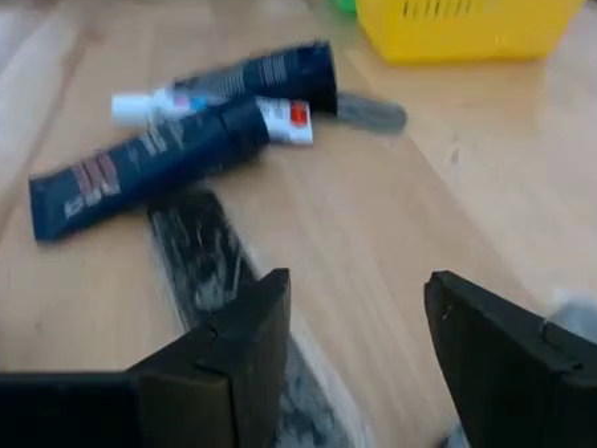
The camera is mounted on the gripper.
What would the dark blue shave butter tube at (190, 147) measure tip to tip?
0.103 m
